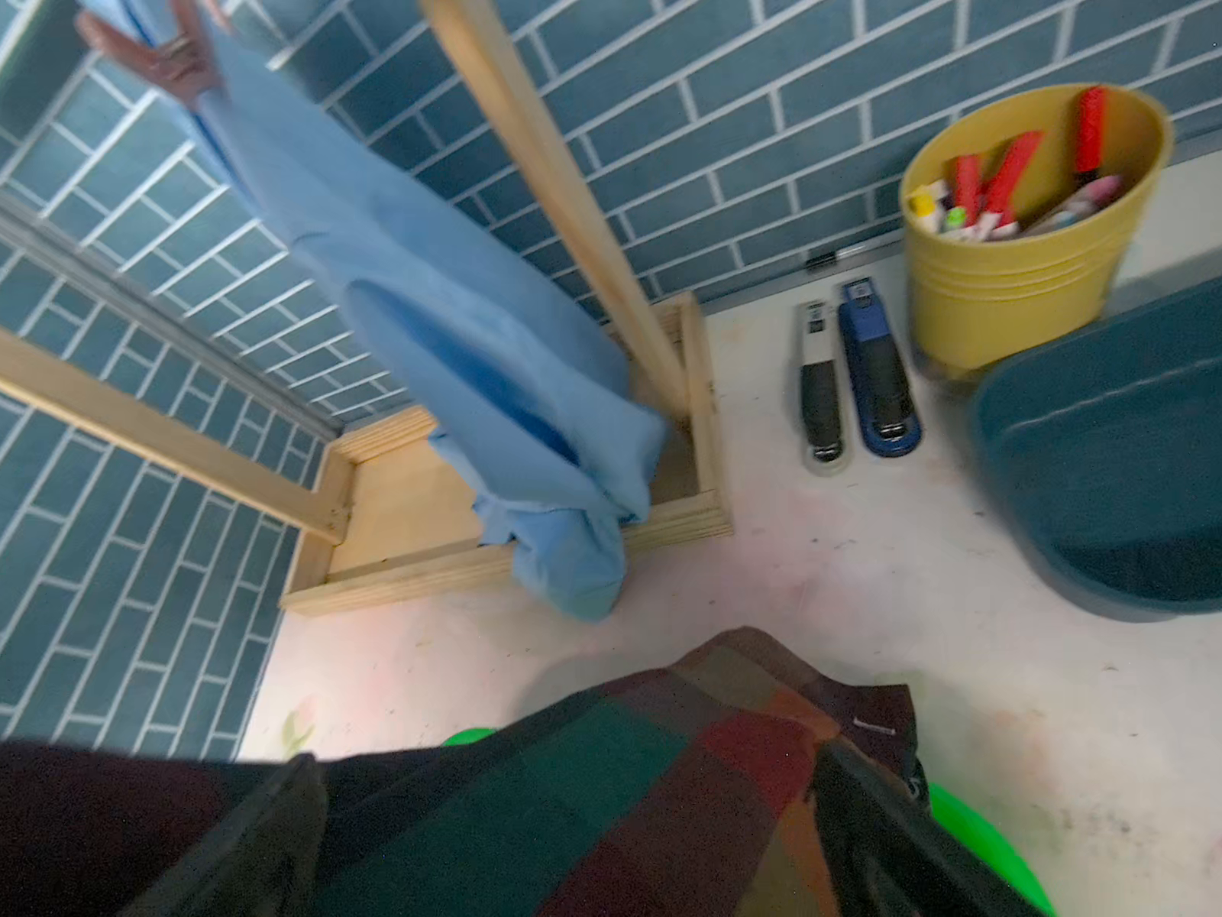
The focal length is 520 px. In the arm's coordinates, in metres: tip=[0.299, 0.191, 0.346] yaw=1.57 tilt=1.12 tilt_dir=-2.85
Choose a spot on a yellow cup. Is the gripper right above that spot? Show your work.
Yellow cup: pixel (1005, 294)
Spot straight below the gripper: (824, 822)
Error right in the picture: about 0.178 m
Error up in the picture: about 0.246 m
Picture right, in the arm's axes = (cos(yaw), sin(yaw)) = (cos(1.57), sin(1.57)) = (0.001, 1.000)
Picture up, in the arm's axes = (-sin(yaw), cos(yaw)) = (-1.000, 0.001)
Move = error right * picture right + error up * picture up = 0.178 * (0.001, 1.000) + 0.246 * (-1.000, 0.001) = (-0.246, 0.178) m
Target = tip + move = (0.299, 0.191) + (-0.246, 0.178) = (0.053, 0.369) m
Distance to move = sqrt((-0.246)^2 + 0.178^2) = 0.304 m
Lined up (within 0.02 m)? 0.304 >= 0.02, so no
